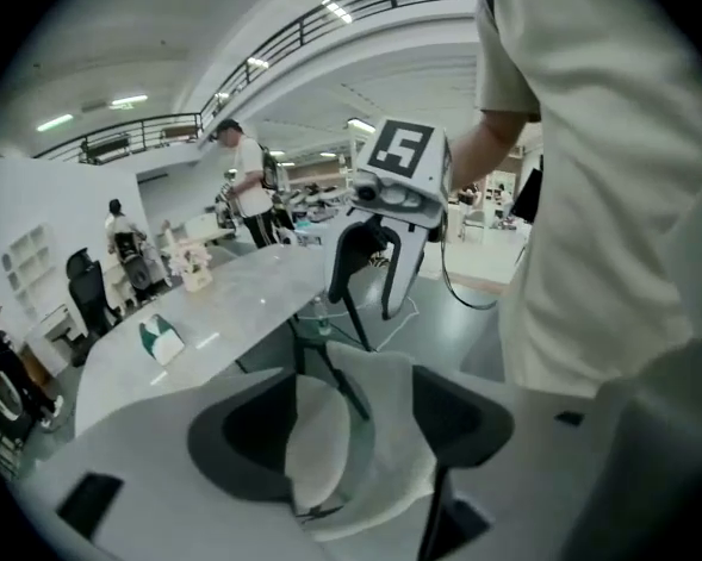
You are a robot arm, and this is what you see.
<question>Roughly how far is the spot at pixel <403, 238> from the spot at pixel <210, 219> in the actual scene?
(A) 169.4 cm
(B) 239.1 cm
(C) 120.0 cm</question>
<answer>(B)</answer>
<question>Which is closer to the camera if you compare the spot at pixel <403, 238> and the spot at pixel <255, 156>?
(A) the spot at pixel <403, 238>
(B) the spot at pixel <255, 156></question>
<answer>(A)</answer>
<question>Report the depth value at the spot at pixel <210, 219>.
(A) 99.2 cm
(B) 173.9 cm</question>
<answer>(B)</answer>
